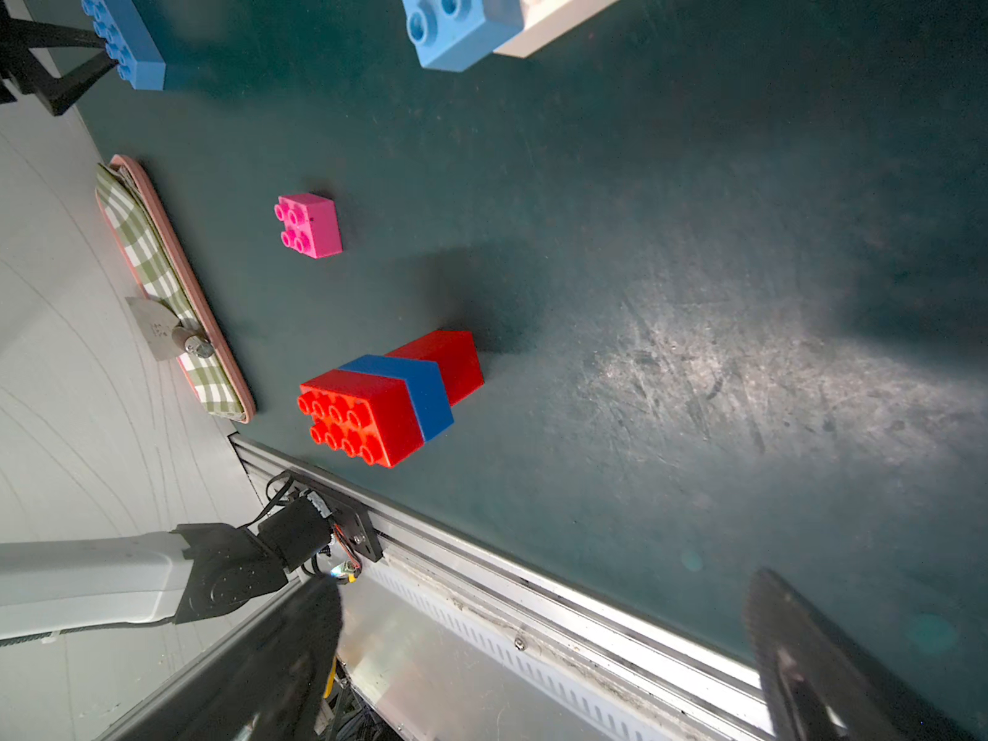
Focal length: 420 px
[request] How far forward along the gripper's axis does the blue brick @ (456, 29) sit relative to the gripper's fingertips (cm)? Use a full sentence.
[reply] The approach depth from the fingertips to the blue brick @ (456, 29) is about 9.6 cm.
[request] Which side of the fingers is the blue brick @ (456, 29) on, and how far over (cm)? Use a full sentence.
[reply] Lining my fingers up with the blue brick @ (456, 29) takes a sideways move of 2.4 cm left.
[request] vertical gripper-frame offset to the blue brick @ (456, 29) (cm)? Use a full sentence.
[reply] In the tool frame, the up-or-down offset from the tool line to the blue brick @ (456, 29) is 11.7 cm up.
